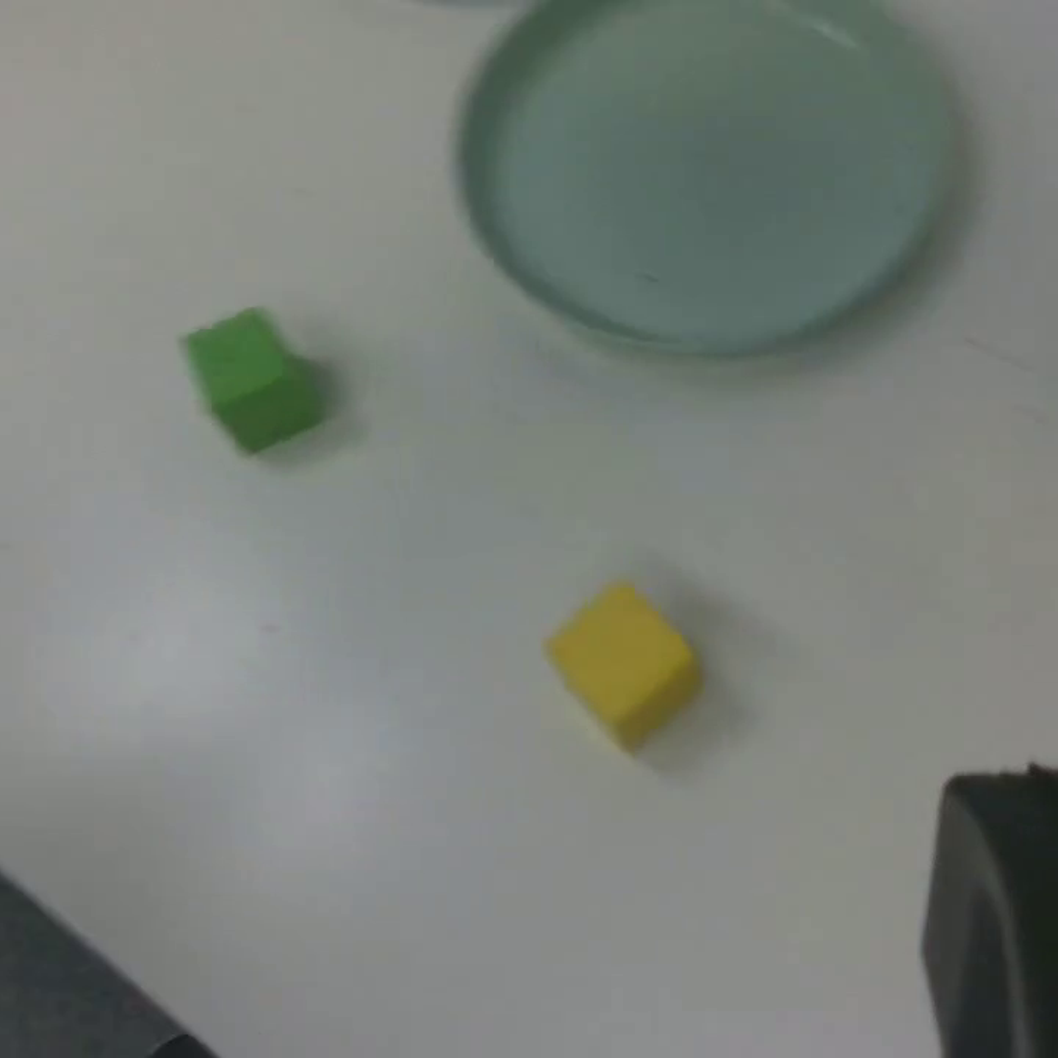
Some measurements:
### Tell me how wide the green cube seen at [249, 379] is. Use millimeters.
approx. 39 millimetres

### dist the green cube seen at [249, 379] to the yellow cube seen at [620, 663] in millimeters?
approx. 178 millimetres

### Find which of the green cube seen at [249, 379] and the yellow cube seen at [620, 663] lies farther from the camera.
the green cube

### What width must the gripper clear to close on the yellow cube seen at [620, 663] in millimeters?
approx. 48 millimetres

